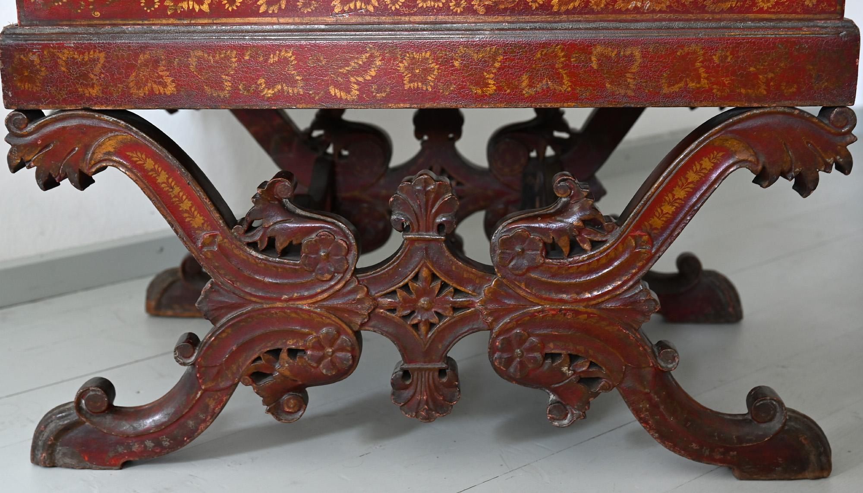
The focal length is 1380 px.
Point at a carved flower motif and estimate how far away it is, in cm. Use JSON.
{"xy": [424, 301], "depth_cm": 114.2}
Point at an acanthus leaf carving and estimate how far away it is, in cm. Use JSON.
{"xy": [799, 146], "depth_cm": 109.8}
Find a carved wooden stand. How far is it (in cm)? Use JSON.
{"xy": [429, 288], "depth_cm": 113.9}
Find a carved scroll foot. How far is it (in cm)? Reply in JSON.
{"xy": [728, 433], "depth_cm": 116.4}
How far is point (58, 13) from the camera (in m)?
1.07
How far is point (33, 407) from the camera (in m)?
1.34
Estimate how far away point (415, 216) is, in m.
1.12
